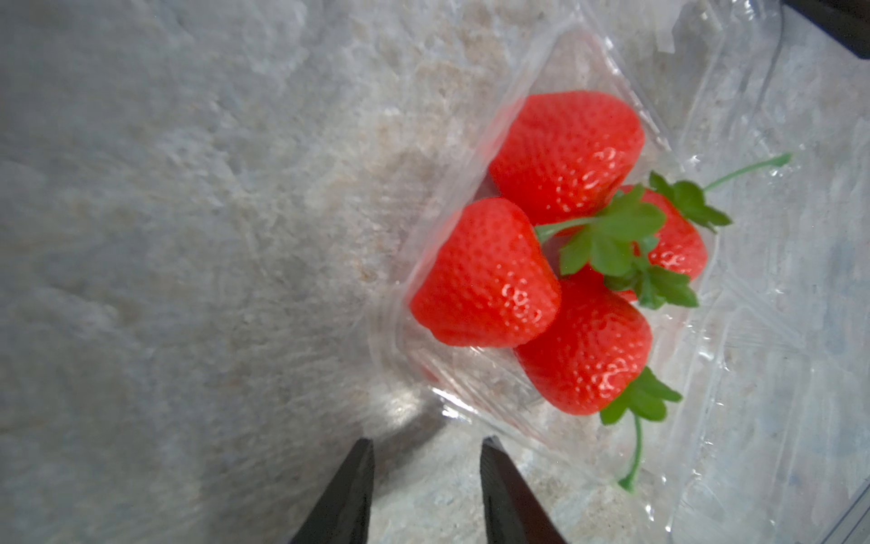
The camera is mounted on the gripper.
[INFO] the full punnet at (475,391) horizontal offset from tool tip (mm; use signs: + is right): +17
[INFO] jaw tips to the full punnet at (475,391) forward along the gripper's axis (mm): 19
